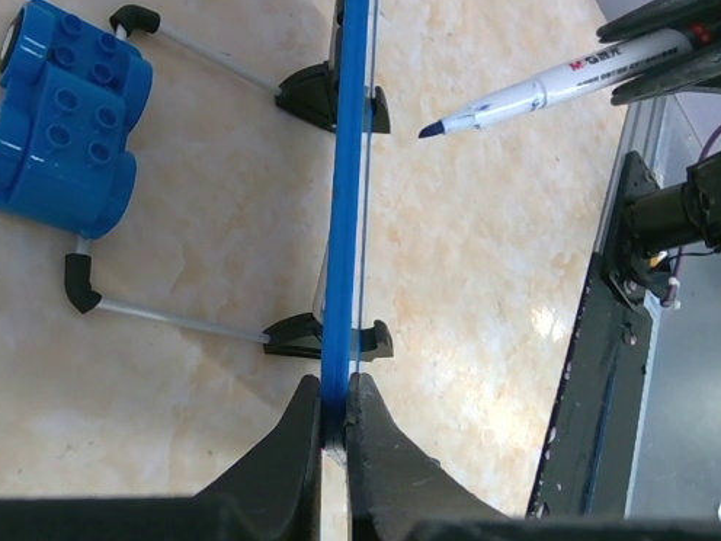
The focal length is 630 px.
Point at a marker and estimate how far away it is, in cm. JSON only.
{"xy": [624, 60], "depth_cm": 16.9}
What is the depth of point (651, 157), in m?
0.757
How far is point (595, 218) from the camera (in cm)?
62.6
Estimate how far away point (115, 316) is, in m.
0.282
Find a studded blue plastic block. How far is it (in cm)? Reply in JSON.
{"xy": [55, 163], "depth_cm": 23.4}
